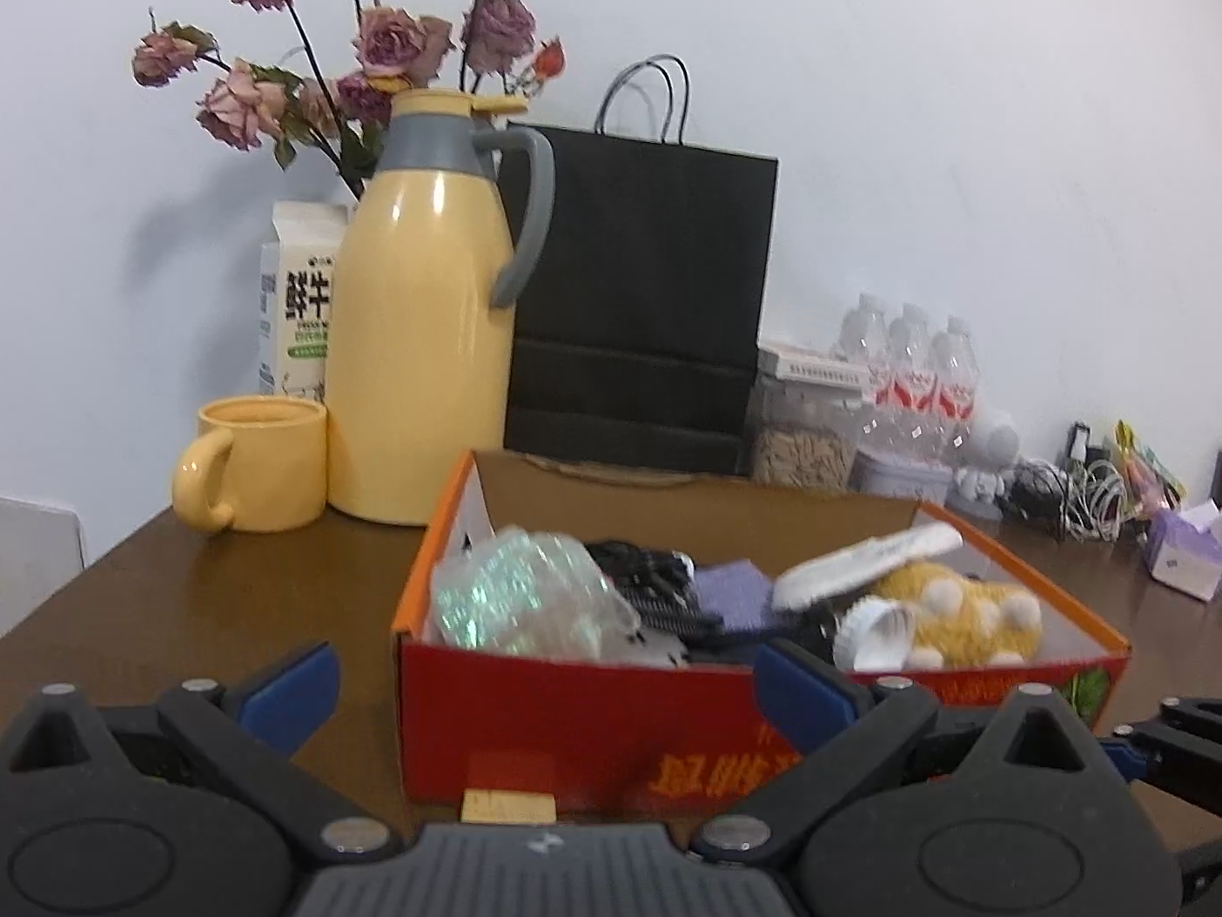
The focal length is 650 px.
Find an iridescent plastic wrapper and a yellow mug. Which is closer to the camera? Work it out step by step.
Iridescent plastic wrapper: at (531, 596), depth ≈ 20.1 cm
Yellow mug: at (255, 463), depth ≈ 39.7 cm
Depths: 20.1 < 39.7
Closer to the camera: iridescent plastic wrapper
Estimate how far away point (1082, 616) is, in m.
0.243
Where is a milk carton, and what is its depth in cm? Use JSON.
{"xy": [298, 259], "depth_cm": 47.5}
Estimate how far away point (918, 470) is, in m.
0.579
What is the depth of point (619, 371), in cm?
57.4
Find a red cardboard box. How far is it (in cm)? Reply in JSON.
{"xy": [607, 738], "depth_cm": 19.7}
